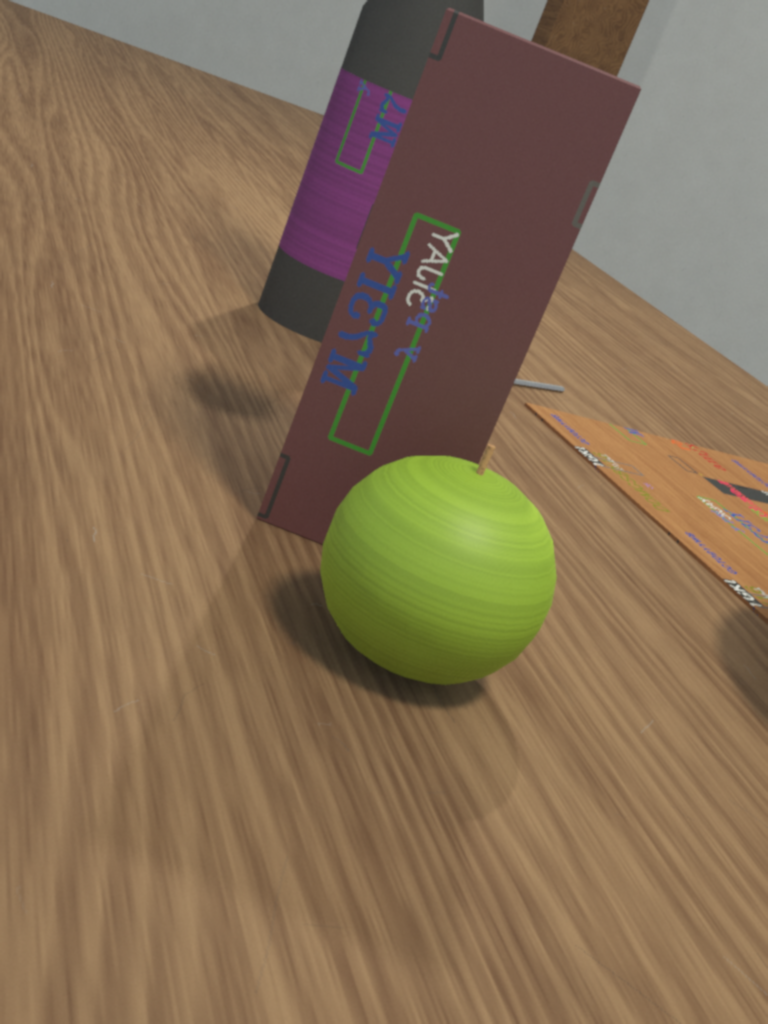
Roughly how far is the box @ (450, 264) from the spot at (267, 49) in the actual scene? In centimeters, please.
It's about 379.3 cm.
So how far is the spot at (304, 185) from the spot at (751, 515)? In centimeters, please.
Somewhere around 33.3 cm.
Where along the depth axis is the box @ (450, 264), counting from the camera? In centimeters, please.
Looks like 46.6 cm.
How far from the camera would you say the spot at (304, 185) is? In centimeters, please.
I'd say 77.3 cm.
The spot at (526, 414): how much farther than the spot at (440, 469)? In centimeters, please.
By about 39.8 cm.
Tell me the distance between the camera and the spot at (464, 394). In centimeters, please.
The depth is 48.2 cm.
which one is more distant the spot at (751, 515) or the spot at (440, 619)
That's the spot at (751, 515).
I'd like to know the distance between the spot at (464, 394) and the spot at (526, 414). In centimeters, please.
approx 33.6 cm
